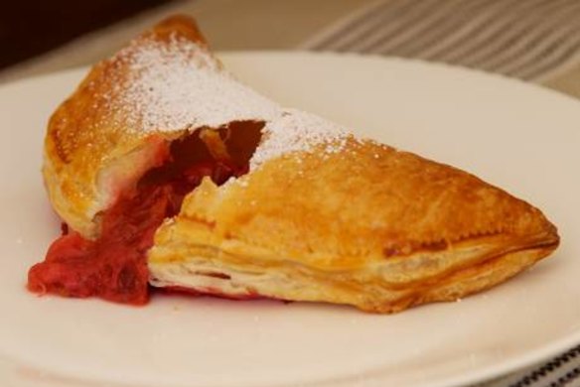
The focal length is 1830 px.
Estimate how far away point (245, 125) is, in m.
0.516
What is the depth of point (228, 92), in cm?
53.3
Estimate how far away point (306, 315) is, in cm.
46.4
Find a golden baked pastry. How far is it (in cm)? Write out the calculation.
Pixel: (255, 195)
Edges: (45, 152), (545, 255)
Size in the image = √((545 - 45)² + (255 - 152)²) = 510 px
Physical size ≈ 13.3 cm
Distance = focal length × physical size / size in the image = 1830 × 13.3 / 510 = 47.7 cm
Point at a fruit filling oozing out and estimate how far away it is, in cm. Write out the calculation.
Pixel: (141, 218)
Edges: (58, 294), (260, 123)
Size in the image = √((260 - 58)² + (294 - 123)²) = 265 px
Physical size ≈ 7.2 cm
Distance = focal length × physical size / size in the image = 1830 × 7.2 / 265 = 49.7 cm
